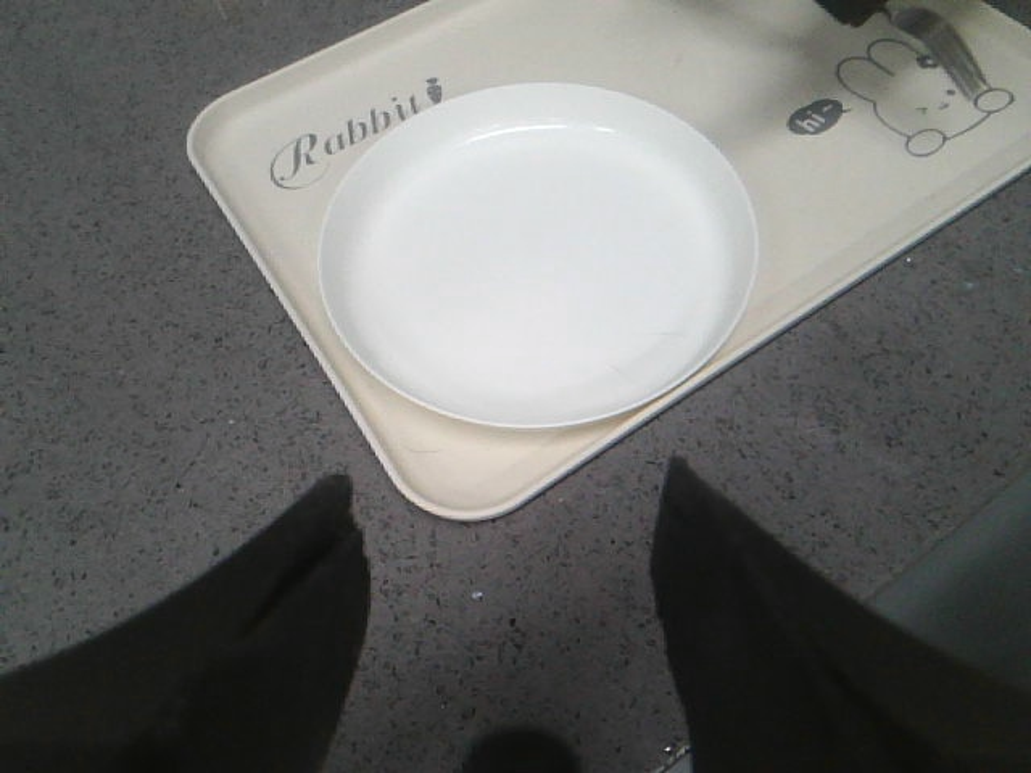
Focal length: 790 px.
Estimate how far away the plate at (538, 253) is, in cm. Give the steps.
Physical size: about 18.3 cm
Opposite edges: (319, 256), (756, 256)
Size in pixels = 756 - 319 = 437 px
Distance from the camera = focal length * physical size / size in pixels = 790 * 18.3 / 437 = 33.1 cm
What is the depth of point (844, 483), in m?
0.29
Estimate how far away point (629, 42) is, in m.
0.42
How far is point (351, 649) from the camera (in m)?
0.11
